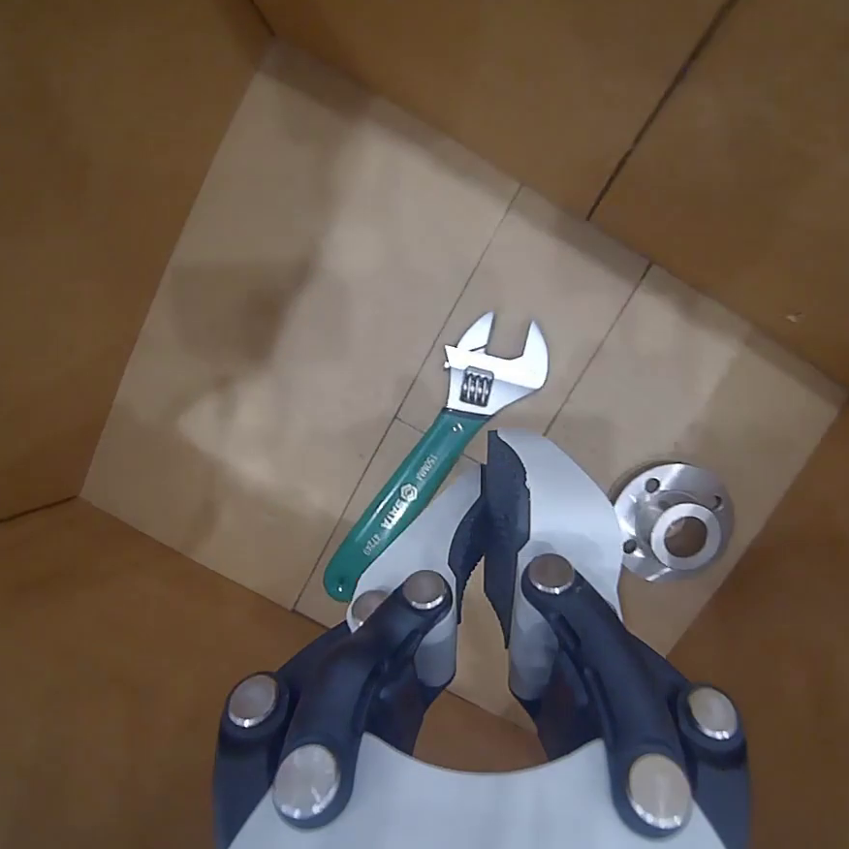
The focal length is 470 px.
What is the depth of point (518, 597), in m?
0.089
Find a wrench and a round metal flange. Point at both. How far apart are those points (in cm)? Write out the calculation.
Wrench: at (487, 383), depth ≈ 19.4 cm
Round metal flange: at (676, 515), depth ≈ 19.4 cm
Gap in the image plane ≈ 9.7 cm
Depth gap = 19.4 − 19.4 = 0.0 cm
Straight-line distance = √(gap in the image plane² + depth gap²) = √(9.7² + 0.0²) = 9.7 cm
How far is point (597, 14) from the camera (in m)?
0.080
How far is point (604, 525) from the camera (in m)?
0.100
